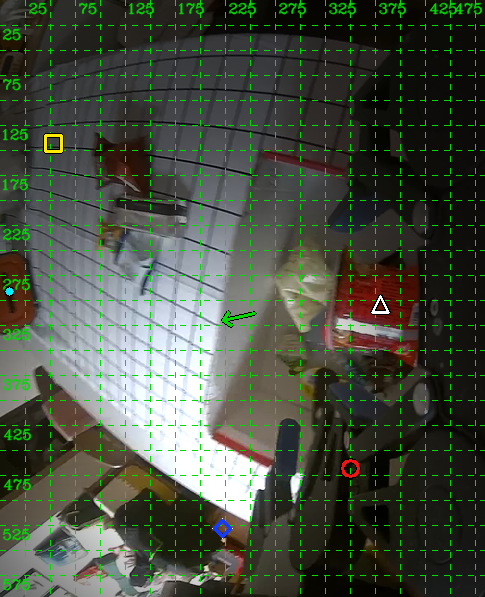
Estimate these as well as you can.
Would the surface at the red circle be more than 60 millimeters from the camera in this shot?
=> yes
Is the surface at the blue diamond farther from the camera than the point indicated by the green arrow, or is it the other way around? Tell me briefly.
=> The surface at the blue diamond, it's more distant.
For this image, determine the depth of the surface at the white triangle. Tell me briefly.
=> Maybe 221 millimeters.
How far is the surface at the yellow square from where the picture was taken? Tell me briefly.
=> The camera is 479 millimeters from the surface at the yellow square.
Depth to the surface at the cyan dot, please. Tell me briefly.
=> Somewhere near 584 millimeters.
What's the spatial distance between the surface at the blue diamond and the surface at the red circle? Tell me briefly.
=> The distance is about 2213 millimeters.
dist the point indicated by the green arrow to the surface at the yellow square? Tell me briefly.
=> It comes to 548 millimeters.
